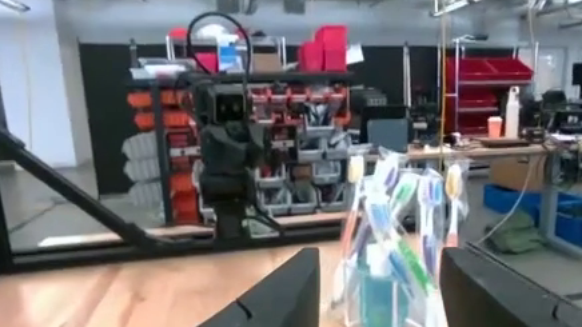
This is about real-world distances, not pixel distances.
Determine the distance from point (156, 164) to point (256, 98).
~0.831 m.
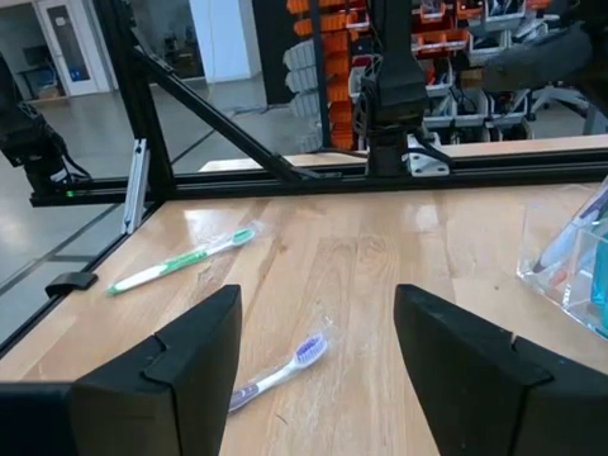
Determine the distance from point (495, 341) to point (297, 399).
~0.254 m.
